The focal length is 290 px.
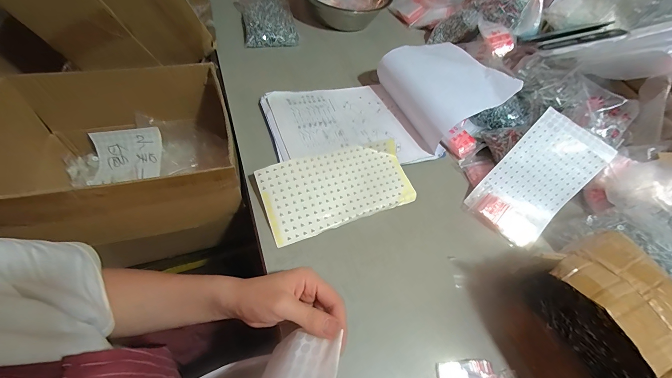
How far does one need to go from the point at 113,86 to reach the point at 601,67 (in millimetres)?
859

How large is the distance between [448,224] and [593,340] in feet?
0.732

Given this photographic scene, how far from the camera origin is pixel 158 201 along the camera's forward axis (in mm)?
404

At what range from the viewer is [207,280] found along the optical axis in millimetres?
340

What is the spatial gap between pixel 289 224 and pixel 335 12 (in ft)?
1.887

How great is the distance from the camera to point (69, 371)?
0.660 ft

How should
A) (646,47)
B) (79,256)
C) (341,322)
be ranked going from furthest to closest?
(646,47) > (79,256) > (341,322)

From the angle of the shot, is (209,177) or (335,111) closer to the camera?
(209,177)

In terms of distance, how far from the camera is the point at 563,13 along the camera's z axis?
656 millimetres

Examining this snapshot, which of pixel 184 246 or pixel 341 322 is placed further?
pixel 184 246

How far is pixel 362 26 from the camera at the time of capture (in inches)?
28.87

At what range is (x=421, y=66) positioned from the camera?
0.556 metres

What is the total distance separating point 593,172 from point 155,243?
730 millimetres

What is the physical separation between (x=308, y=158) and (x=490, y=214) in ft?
1.011

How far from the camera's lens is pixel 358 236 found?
428mm

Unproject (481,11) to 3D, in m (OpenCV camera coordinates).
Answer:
(0.346, -0.422, 0.685)

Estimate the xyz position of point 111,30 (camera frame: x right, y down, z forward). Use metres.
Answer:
(-0.387, -0.272, 0.497)

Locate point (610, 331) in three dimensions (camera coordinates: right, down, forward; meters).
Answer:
(0.349, 0.181, 0.366)

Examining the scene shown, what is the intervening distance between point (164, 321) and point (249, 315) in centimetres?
13.0

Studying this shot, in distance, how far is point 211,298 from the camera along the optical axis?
32.7 centimetres

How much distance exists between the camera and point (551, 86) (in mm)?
563

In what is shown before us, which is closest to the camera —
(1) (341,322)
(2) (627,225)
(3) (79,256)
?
(1) (341,322)

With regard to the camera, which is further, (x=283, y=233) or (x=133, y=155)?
(x=133, y=155)
